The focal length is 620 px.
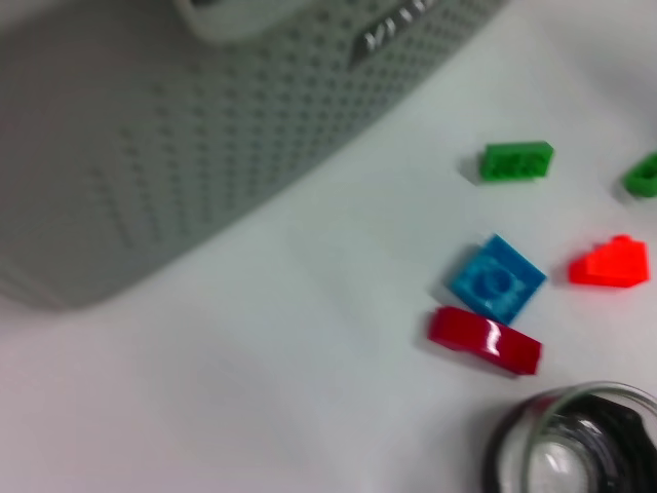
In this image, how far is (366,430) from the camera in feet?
0.881

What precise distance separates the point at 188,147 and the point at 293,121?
4.9cm

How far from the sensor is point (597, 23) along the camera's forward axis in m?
0.356

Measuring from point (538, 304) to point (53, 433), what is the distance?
0.219 m

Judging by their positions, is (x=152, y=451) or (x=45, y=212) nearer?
(x=45, y=212)

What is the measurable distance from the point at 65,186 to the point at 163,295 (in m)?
0.124

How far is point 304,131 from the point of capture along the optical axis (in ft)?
0.766

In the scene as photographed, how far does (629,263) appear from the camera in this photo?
29.5 centimetres

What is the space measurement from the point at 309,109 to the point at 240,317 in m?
0.102

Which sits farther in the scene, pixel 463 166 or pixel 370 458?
pixel 463 166

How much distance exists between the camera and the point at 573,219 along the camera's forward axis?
315 millimetres

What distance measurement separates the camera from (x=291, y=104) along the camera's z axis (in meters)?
0.204

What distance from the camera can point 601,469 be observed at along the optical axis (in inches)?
10.71

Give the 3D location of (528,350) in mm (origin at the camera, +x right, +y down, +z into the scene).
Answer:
(91, 44, 279)

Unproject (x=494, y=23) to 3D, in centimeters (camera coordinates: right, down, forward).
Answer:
(9.4, -12.5, 34.5)

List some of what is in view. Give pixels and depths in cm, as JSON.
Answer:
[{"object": "teacup", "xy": [580, 443], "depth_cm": 27.5}]

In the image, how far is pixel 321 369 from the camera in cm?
27.3

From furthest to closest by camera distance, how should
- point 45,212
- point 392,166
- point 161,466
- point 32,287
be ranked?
point 392,166, point 161,466, point 32,287, point 45,212
